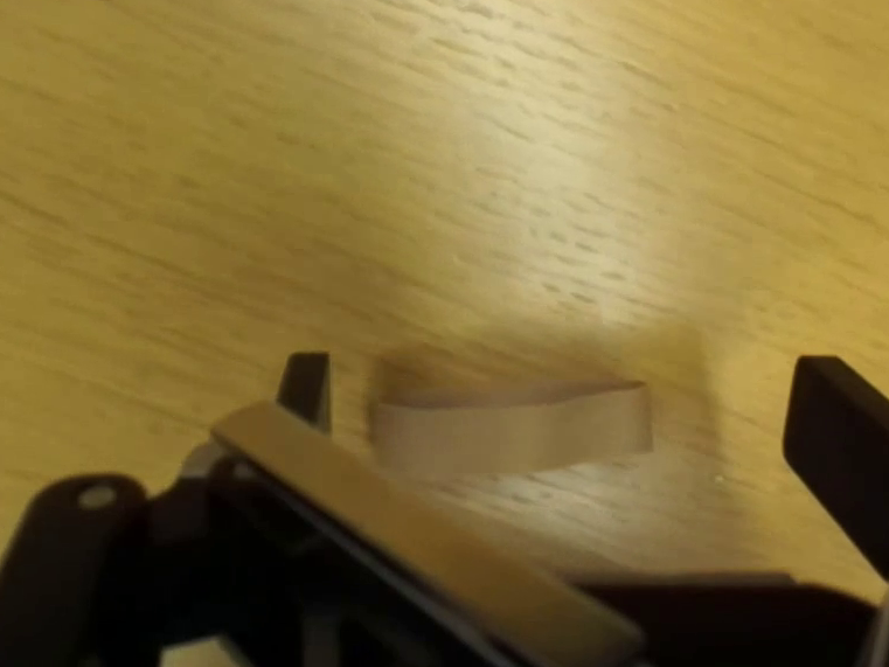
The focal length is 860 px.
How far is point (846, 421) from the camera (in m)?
0.143
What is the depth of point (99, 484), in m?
0.105
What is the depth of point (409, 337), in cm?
17.7
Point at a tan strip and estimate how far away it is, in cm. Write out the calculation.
Position in the image: (550, 425)
Edge pixels: (372, 439), (649, 420)
Size in the image = sqrt((649 - 372)^2 + (439 - 420)^2) = 278 px
Actual size: about 5.5 cm
Distance from the camera = focal length * actual size / size in the image = 860 * 5.5 / 278 = 17.0 cm
